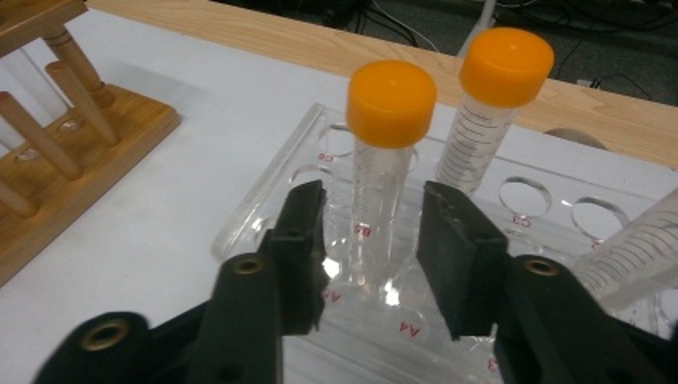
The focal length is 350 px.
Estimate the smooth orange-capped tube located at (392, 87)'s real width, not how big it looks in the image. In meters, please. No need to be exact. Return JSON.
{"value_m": 0.02}
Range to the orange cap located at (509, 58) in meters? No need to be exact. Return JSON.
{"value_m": 0.09}
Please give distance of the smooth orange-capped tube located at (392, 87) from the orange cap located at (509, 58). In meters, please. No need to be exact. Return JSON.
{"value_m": 0.03}
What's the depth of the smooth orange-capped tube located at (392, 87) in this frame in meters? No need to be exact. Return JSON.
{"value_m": 0.08}
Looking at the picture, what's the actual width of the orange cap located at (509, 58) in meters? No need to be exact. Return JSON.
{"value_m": 0.02}
